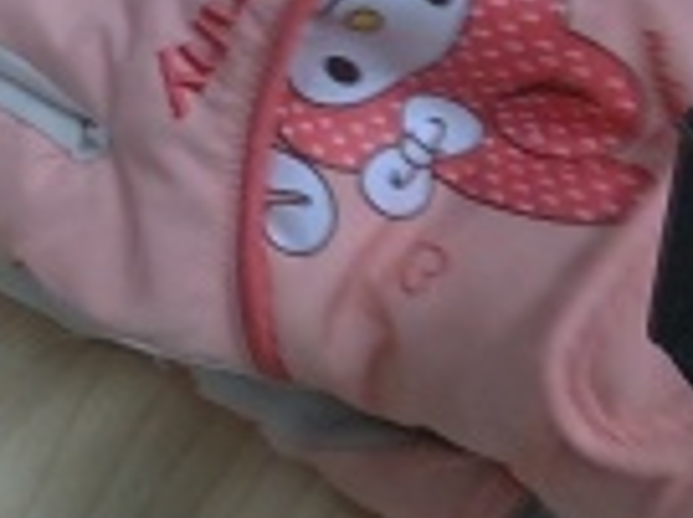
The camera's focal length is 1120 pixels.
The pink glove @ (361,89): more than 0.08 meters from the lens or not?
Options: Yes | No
Yes
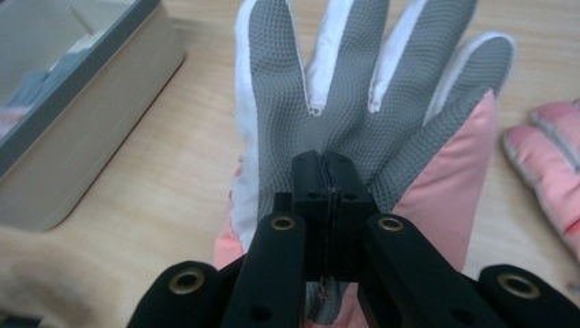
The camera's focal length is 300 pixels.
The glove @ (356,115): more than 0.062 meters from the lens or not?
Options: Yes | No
Yes
